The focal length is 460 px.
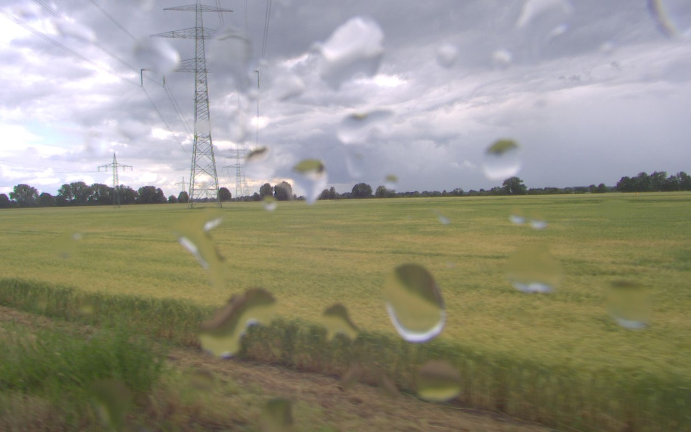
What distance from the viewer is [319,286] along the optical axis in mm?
11125

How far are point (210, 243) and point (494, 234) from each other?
682 inches

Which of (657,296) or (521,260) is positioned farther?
(521,260)

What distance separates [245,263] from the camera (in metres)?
15.8

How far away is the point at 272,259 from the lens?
16975 mm

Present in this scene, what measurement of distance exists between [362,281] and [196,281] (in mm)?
4313

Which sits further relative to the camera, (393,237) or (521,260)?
(393,237)

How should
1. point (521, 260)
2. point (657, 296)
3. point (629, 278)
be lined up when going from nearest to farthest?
point (657, 296) → point (629, 278) → point (521, 260)

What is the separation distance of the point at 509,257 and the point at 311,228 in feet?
76.8

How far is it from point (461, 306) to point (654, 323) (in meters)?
3.01

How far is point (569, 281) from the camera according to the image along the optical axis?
12041 mm

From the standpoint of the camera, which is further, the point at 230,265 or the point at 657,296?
the point at 230,265

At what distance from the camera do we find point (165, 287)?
11.0m

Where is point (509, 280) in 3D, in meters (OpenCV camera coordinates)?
(4.25, 1.60, 12.24)

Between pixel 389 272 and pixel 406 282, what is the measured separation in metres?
2.15

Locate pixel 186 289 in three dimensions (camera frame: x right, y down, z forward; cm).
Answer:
(-381, 169, 1079)

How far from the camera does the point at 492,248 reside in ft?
68.6

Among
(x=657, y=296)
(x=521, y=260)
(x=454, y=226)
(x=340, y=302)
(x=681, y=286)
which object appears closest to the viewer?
(x=340, y=302)

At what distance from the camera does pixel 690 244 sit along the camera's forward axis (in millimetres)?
21637

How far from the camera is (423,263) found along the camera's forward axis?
1608cm

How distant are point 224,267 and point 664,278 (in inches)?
497

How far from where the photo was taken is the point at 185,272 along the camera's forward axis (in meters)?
13.8

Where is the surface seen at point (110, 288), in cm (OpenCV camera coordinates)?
(-541, 160, 1022)
